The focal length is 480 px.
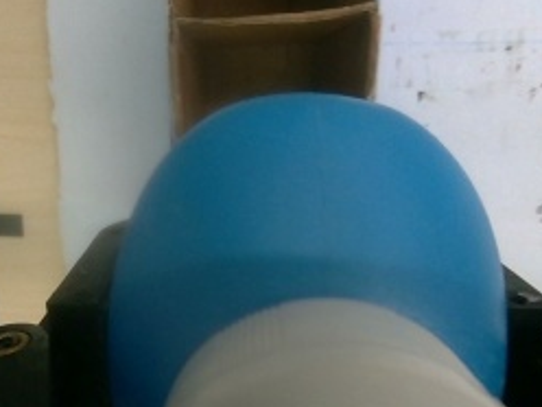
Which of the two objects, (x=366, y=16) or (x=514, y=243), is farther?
(x=514, y=243)

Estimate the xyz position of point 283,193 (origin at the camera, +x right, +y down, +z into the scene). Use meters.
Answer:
(0.002, -0.001, 0.071)

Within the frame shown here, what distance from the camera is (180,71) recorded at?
0.787 ft

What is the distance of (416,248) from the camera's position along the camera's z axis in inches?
2.80

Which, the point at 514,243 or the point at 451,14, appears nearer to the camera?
the point at 451,14

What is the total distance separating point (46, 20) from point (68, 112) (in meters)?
0.077

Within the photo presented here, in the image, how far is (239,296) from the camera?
6.6 cm

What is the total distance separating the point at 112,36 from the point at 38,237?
7.63 inches

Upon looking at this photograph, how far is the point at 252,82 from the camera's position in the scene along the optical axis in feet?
1.278

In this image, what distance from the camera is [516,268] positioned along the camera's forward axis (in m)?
0.434

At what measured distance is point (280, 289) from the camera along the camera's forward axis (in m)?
0.066

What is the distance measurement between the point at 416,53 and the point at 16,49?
1.095 feet

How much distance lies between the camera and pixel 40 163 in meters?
0.411

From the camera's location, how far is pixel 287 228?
0.069m

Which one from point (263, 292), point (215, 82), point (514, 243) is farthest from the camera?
point (514, 243)

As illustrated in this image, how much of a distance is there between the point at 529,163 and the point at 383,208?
1.309ft

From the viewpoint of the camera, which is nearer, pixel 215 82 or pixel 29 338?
pixel 29 338

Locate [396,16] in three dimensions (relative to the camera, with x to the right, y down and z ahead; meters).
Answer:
(0.098, -0.148, 0.389)

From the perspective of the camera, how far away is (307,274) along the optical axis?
67mm

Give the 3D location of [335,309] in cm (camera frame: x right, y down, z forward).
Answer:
(0.8, 1.4, 6.3)

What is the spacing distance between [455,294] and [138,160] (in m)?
0.363

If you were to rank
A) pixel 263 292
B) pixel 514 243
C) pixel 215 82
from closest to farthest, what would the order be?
pixel 263 292 → pixel 215 82 → pixel 514 243
